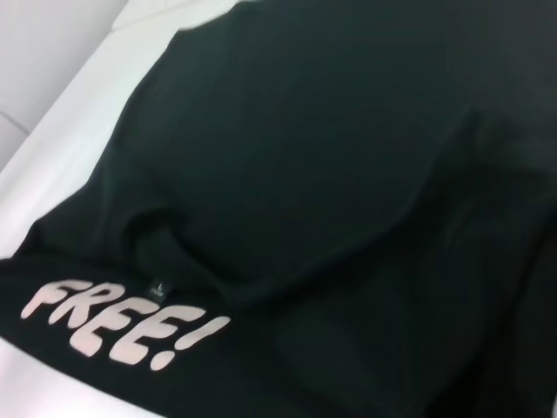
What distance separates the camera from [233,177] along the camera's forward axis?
423 mm

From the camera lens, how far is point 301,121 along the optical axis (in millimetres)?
414

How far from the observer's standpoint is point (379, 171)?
33.9 centimetres

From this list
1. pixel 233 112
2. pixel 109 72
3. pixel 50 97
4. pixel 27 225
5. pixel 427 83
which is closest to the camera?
pixel 427 83

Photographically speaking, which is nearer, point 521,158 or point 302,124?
point 521,158

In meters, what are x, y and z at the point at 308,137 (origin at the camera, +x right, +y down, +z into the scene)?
(0.019, -0.056, 0.398)

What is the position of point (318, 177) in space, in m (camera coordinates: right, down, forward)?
(0.025, -0.023, 0.368)

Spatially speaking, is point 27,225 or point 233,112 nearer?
point 233,112

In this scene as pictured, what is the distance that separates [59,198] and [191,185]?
0.25 m

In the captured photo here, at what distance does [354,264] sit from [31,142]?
68.1 centimetres

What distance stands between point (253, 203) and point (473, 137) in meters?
0.16

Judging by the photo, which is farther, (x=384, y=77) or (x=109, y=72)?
(x=109, y=72)

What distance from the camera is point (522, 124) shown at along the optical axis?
29.0 centimetres

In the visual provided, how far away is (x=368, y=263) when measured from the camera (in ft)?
0.97

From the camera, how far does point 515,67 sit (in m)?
0.32

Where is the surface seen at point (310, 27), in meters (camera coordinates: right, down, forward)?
(0.024, -0.167, 0.484)

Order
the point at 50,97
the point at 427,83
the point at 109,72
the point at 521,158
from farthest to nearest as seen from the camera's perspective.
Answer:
the point at 50,97 > the point at 109,72 > the point at 427,83 > the point at 521,158

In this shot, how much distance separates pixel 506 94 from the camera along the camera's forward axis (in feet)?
1.01

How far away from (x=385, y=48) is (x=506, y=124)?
0.454 ft

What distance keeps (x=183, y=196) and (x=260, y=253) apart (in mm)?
120

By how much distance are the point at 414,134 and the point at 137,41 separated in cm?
57.7

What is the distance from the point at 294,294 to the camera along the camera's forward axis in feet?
1.02

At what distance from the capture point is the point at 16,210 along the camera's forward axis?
68.9cm
